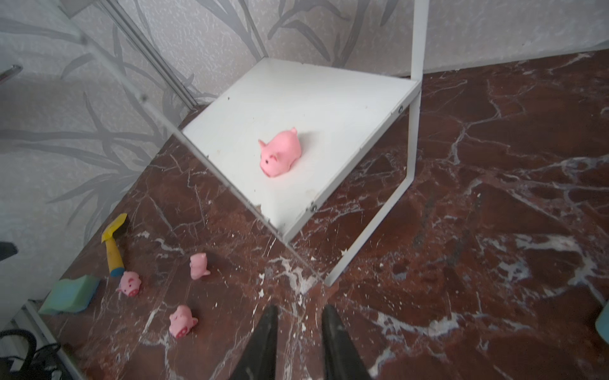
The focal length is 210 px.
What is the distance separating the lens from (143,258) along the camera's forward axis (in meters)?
0.480

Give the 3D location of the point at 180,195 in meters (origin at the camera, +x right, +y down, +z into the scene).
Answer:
(-0.300, 0.010, 0.554)

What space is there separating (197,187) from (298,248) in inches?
13.19

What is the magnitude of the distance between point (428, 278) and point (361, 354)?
11.8 cm

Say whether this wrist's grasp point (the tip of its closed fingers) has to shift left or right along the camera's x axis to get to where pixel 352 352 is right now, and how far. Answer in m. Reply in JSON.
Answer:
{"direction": "right", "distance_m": 0.018}

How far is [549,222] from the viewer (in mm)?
250

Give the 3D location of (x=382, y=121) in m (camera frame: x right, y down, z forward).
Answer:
(0.081, -0.062, 0.205)

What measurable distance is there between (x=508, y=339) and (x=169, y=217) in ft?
2.010

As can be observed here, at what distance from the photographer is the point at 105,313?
435 mm

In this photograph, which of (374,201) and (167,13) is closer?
(374,201)

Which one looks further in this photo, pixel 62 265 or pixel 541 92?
pixel 62 265

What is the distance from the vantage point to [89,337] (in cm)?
41.7

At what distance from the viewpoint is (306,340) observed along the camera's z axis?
278 millimetres

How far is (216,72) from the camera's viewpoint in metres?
0.719

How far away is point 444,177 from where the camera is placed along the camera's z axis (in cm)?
32.3

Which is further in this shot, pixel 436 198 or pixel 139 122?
pixel 139 122

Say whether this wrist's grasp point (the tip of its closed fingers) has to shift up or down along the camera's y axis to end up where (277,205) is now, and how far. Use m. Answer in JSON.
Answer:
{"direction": "up", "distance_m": 0.038}

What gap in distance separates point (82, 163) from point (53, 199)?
4.46 inches

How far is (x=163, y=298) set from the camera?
400mm

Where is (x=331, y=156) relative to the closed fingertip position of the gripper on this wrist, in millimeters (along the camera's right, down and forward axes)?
(34, -82, 111)

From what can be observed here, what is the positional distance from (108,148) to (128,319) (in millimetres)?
521

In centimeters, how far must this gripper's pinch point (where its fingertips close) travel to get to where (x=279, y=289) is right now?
25.2

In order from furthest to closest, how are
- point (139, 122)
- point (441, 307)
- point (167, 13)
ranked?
point (139, 122), point (167, 13), point (441, 307)

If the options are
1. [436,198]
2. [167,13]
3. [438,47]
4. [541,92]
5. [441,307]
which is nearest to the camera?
[441,307]

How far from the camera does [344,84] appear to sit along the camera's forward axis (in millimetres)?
259

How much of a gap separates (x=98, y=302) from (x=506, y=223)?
736 millimetres

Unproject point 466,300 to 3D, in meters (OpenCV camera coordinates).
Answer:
(0.191, 0.115, 0.241)
